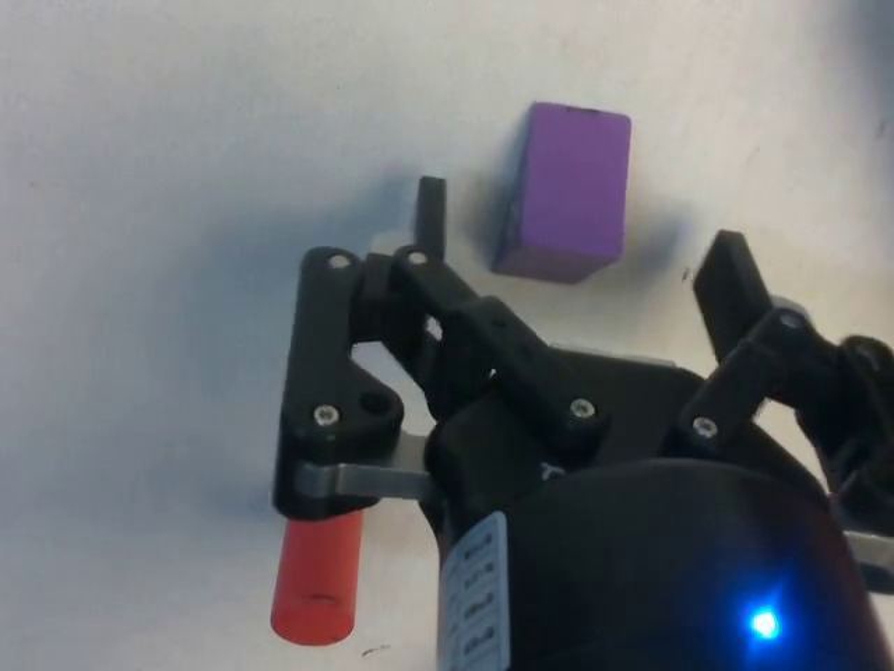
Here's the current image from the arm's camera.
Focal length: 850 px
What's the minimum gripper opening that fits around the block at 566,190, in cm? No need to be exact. 3 cm, roughly.
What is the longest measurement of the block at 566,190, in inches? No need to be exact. It comes to about 2 in.
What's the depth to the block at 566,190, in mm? Roughly 232 mm.
